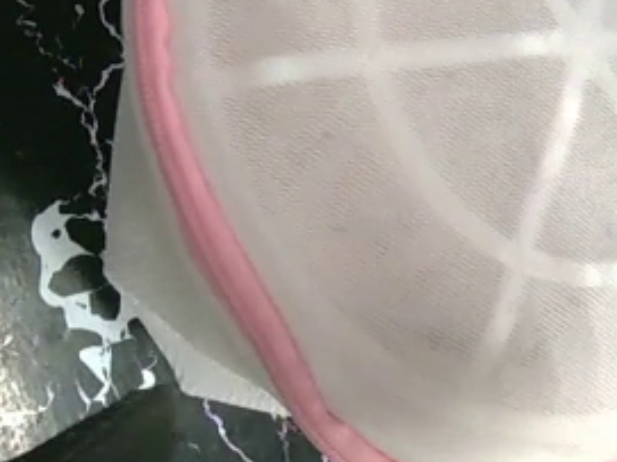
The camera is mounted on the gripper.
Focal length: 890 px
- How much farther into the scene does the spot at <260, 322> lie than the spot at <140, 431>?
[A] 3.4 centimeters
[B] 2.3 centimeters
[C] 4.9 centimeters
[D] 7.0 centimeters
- A
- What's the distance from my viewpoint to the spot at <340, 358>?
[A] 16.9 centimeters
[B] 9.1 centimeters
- A
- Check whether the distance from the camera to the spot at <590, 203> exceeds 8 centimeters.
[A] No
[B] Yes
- B
